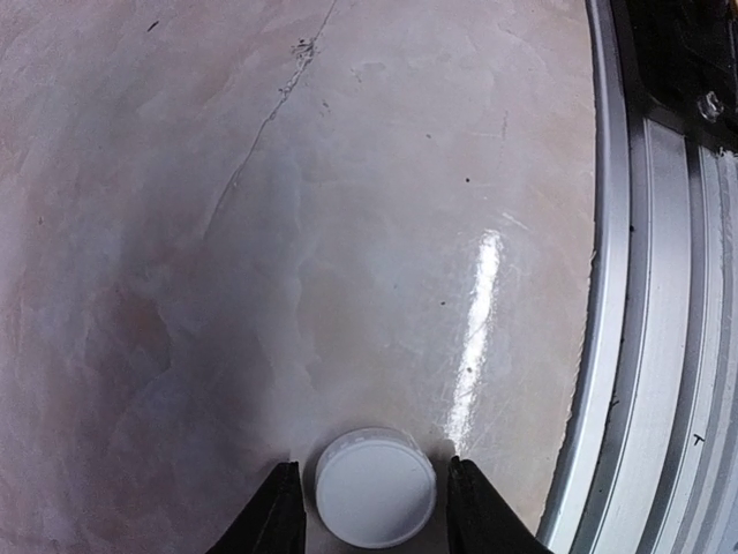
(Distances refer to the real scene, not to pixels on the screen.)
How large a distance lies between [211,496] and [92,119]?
4.92 inches

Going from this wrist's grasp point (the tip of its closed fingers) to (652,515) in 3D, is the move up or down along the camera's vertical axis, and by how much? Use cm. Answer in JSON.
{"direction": "down", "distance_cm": 2.8}

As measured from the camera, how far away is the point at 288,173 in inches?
4.26

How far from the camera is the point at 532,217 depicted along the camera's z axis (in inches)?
4.31

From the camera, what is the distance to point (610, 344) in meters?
0.105

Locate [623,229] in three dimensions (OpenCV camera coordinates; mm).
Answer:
(79, -15, 110)

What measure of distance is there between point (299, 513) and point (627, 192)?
13.6 centimetres

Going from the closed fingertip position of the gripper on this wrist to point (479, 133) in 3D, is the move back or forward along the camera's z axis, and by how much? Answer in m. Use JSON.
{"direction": "forward", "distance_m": 0.018}

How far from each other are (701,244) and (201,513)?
182mm

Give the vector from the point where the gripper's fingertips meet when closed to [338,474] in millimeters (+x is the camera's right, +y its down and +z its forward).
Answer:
(-8, -7, -10)

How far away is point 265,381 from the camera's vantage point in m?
0.100

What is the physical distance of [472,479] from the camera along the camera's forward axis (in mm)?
82

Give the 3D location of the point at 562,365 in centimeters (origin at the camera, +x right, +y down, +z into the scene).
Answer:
(5.4, 2.4, 10.4)

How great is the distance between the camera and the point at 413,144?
0.364 ft

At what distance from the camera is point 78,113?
109 mm

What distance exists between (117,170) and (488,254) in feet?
0.373

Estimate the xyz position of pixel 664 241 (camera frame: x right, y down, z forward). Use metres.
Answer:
(0.097, -0.012, 0.110)

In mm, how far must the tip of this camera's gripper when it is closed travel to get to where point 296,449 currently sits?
21

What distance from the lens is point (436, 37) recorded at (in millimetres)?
117

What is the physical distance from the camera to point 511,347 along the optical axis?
10.4cm

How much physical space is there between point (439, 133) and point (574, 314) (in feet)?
0.213
